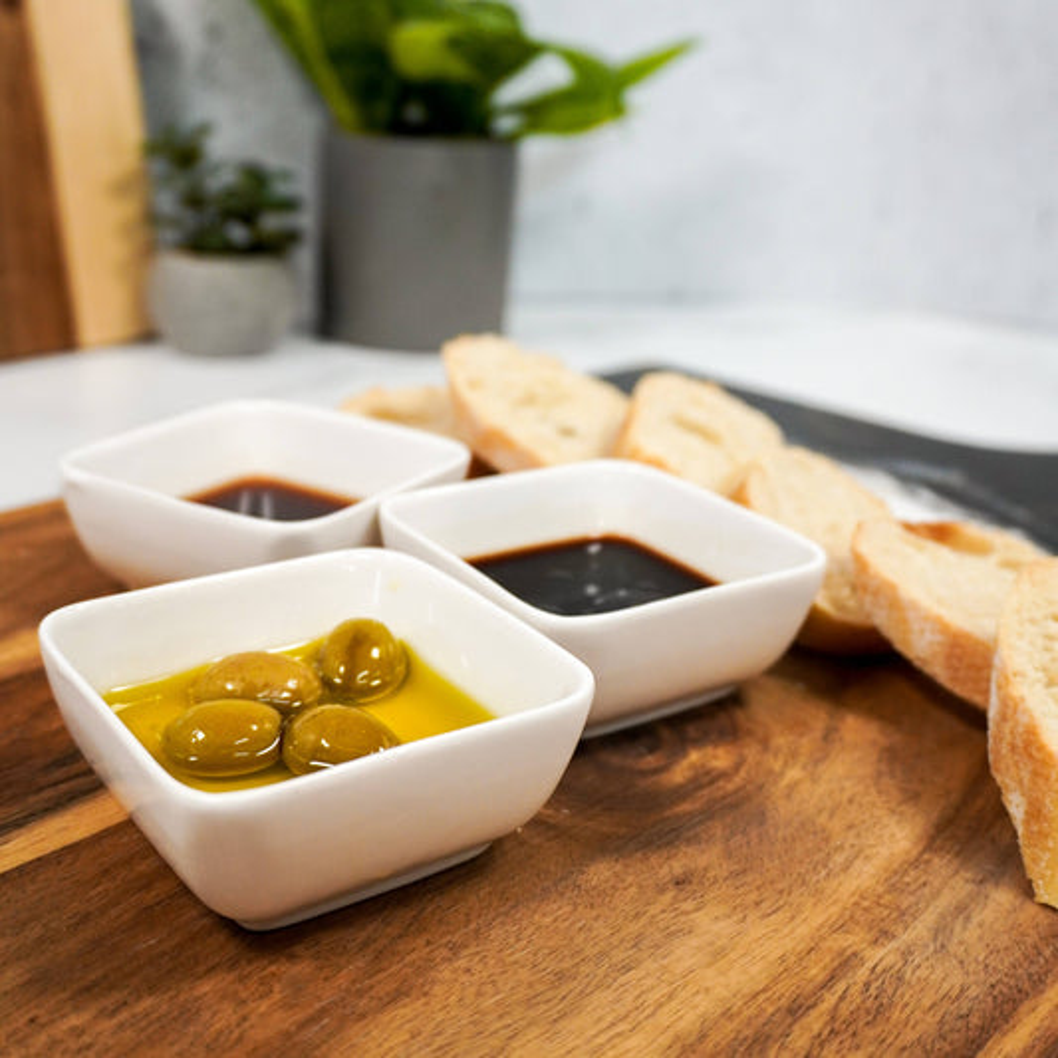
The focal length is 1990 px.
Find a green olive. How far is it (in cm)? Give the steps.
Position in the image: (261, 679)
Opposite edges: (199, 677), (322, 685)
Size in pixels = √((322 − 199)² + (685 − 677)²) = 123 px
Real size ≈ 2.4 cm
Depth = focal length × real size ÷ size in pixels = 1990 × 2.4 ÷ 123 = 38.8 cm
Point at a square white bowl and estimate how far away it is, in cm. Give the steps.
Position in the image: (334, 802)
Opposite edges: (64, 715), (572, 747)
Size in pixels = √((572 − 64)² + (747 − 715)²) = 509 px
Real size ≈ 9.3 cm
Depth = focal length × real size ÷ size in pixels = 1990 × 9.3 ÷ 509 = 36.4 cm
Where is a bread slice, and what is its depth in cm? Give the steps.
Position in the image: (828, 527)
Opposite edges: (791, 447), (858, 652)
Size in pixels = √((858 − 791)² + (652 − 447)²) = 216 px
Real size ≈ 5.4 cm
Depth = focal length × real size ÷ size in pixels = 1990 × 5.4 ÷ 216 = 49.8 cm
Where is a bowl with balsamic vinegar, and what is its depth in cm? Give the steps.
Position in the image: (622, 574)
Opposite edges: (384, 503), (796, 630)
Size in pixels = √((796 − 384)² + (630 − 503)²) = 431 px
Real size ≈ 9.8 cm
Depth = focal length × real size ÷ size in pixels = 1990 × 9.8 ÷ 431 = 45.2 cm
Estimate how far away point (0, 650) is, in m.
0.447
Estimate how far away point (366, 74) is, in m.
0.741
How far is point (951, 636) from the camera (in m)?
0.437
